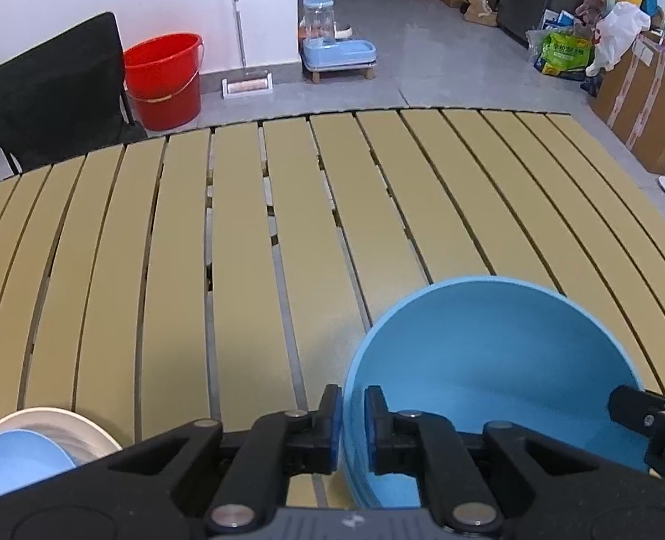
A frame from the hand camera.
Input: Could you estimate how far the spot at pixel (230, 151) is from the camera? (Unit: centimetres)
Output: The spot at pixel (230, 151) sits about 44.8 cm away.
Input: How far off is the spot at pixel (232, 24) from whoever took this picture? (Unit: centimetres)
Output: I'd estimate 136.4 cm.
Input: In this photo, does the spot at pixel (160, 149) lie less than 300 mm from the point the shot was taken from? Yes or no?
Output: no
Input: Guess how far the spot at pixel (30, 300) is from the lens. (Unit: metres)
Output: Roughly 0.322 m.
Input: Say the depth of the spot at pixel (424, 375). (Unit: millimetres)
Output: 203 mm from the camera.
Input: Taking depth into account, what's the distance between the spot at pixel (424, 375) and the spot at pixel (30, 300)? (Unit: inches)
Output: Just about 14.3 in.
